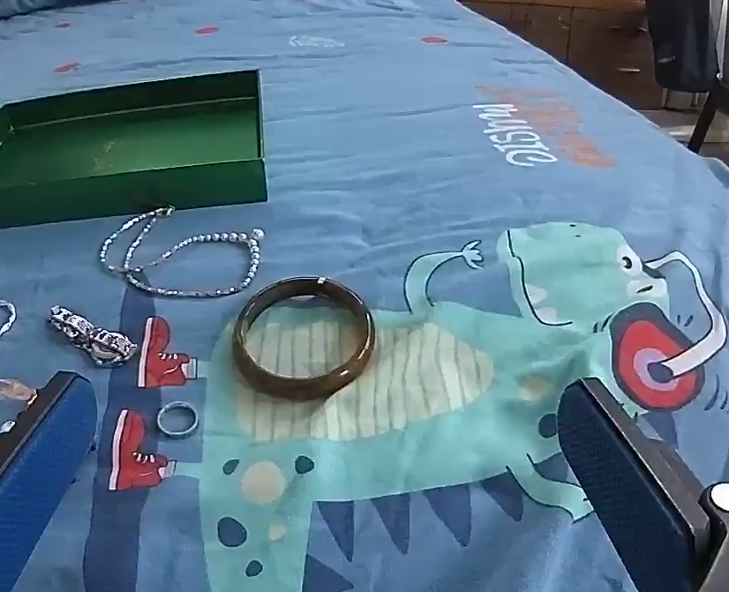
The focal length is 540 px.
point [206, 35] z distance from camera = 31in
distance camera to point [33, 173] = 17in
distant one of point [229, 7], point [345, 65] = point [229, 7]
point [472, 137] vs point [219, 569] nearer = point [219, 569]
Distance (point [219, 569], point [345, 65]) = 24in
